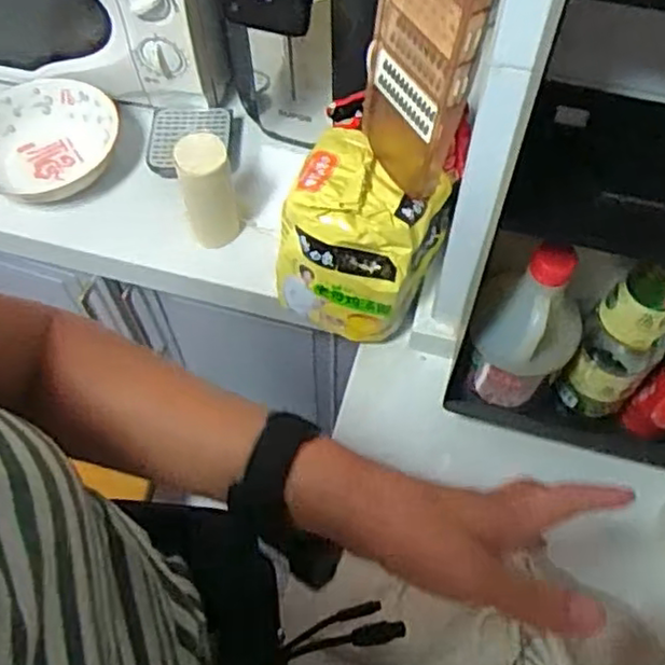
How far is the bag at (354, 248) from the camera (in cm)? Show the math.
Endpoints: (367, 137), (285, 305)
Physical size ~ 18.4 cm
Apparent size = sqrt((367 - 285)**2 + (305 - 137)**2) = 187 px
Focal length ~ 720 px
Distance = focal length * physical size / apparent size = 720 * 18.4 / 187 = 70.8 cm
